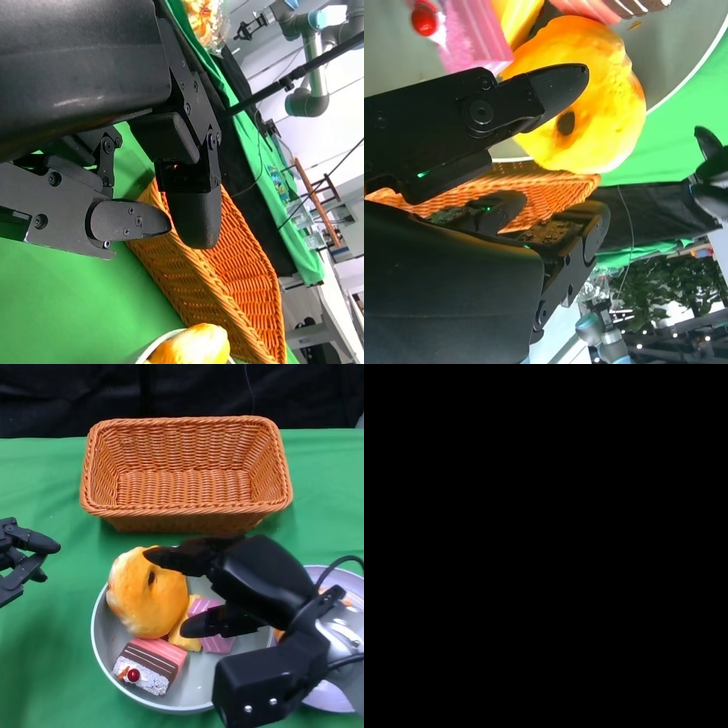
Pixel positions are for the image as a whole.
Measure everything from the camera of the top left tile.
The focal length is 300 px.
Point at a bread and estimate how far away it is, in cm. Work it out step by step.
Pixel: (192, 348)
Edge pixels: (161, 343), (229, 343)
Size in the image = 229 - 161 = 68 px
Physical size ~ 4.7 cm
Depth = focal length * physical size / size in the image = 300 * 4.7 / 68 = 20.7 cm
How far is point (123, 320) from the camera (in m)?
0.29
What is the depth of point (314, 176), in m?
1.86
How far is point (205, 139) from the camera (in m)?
0.13
